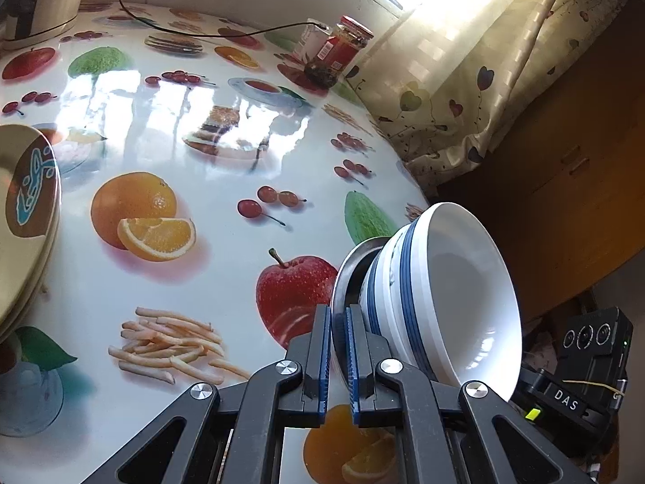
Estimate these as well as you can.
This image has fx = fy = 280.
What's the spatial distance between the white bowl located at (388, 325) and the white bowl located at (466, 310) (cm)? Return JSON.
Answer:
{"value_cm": 8}
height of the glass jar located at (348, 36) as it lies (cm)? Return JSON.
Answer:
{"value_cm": 12}
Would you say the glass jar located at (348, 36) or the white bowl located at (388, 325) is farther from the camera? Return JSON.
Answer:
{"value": "glass jar"}
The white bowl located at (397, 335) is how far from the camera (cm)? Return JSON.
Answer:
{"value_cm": 10}
